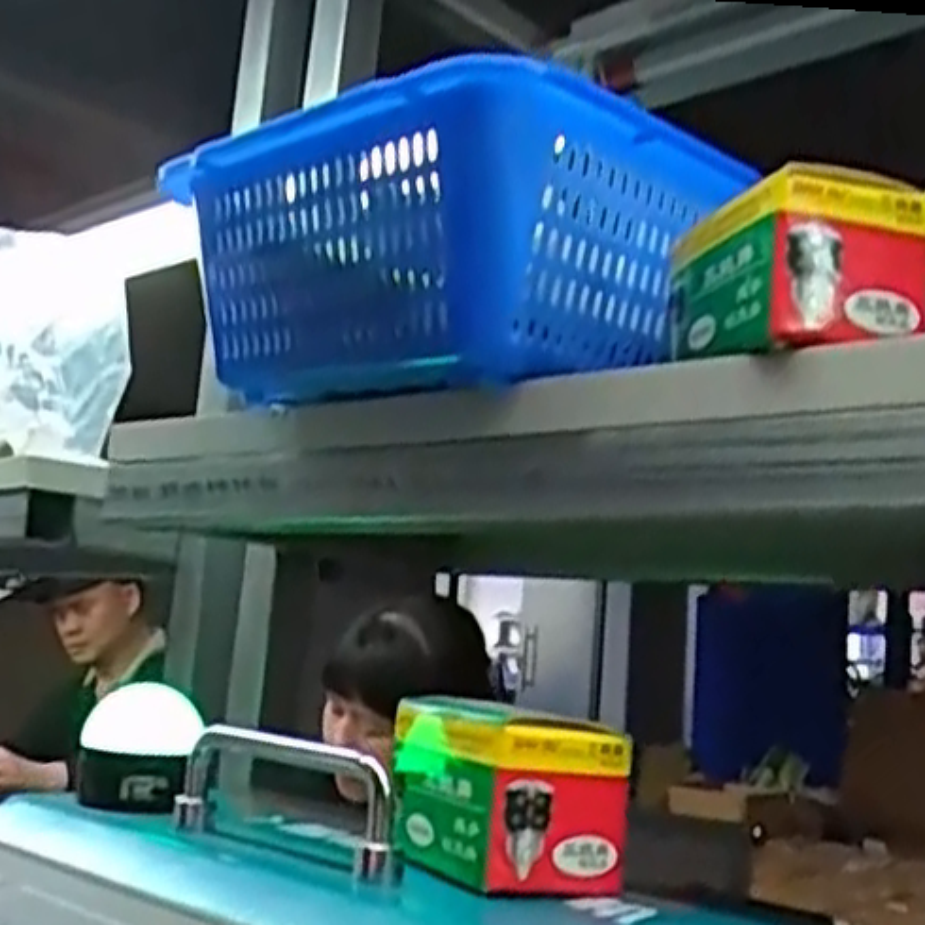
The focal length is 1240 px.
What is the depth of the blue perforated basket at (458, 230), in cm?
48.4
